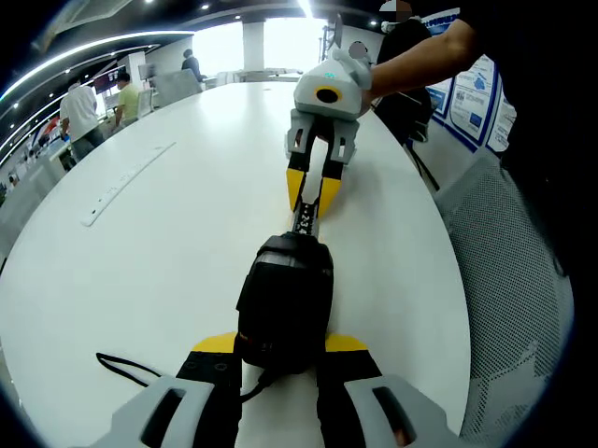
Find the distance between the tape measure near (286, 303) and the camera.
The depth is 0.088 metres.

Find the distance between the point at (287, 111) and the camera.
The depth is 0.572 metres.

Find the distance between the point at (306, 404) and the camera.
The depth is 0.115 metres.

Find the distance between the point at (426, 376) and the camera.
The depth is 0.118 metres.

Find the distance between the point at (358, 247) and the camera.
The depth is 0.215 metres.

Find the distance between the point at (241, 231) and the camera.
The depth is 0.225 metres.

